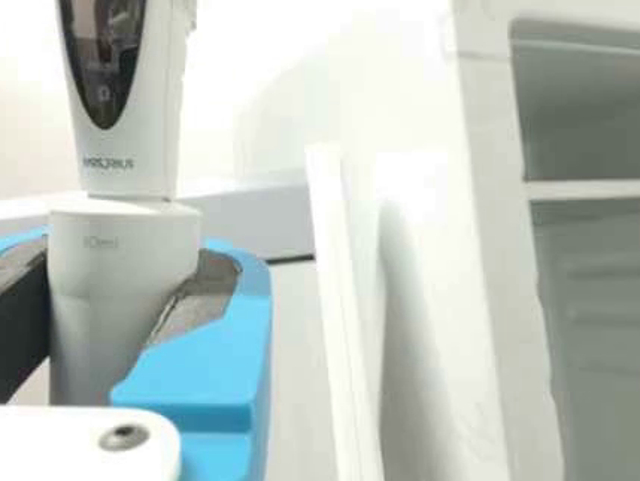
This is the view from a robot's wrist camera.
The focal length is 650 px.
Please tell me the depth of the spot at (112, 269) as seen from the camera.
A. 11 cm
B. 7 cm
A
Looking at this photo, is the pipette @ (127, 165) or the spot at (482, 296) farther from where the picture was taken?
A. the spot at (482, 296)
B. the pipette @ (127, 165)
A
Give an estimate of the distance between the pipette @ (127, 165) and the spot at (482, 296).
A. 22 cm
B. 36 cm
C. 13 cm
A
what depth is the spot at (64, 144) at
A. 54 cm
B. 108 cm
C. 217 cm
B
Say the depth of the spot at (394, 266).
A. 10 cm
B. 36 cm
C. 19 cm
B
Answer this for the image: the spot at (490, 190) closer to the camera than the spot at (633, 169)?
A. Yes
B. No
A
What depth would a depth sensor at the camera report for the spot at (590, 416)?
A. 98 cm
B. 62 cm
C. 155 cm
B
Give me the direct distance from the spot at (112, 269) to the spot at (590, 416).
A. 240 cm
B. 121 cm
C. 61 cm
C
